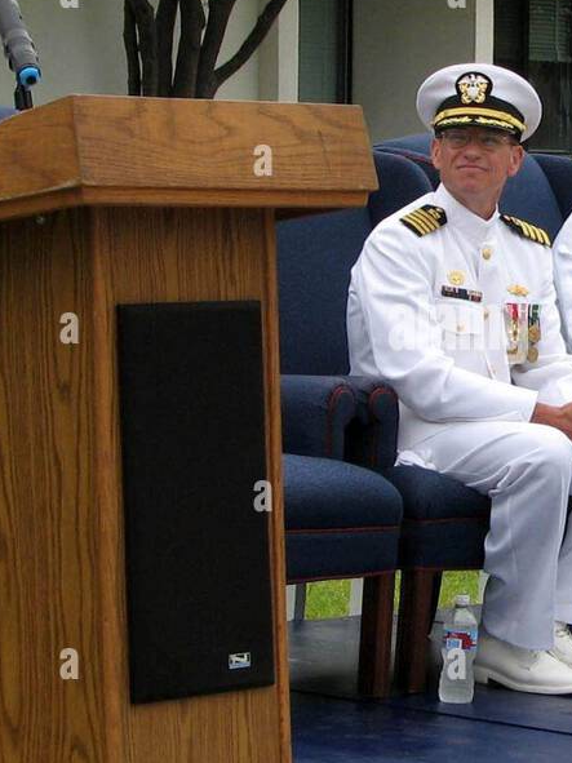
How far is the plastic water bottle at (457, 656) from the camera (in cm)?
565.2
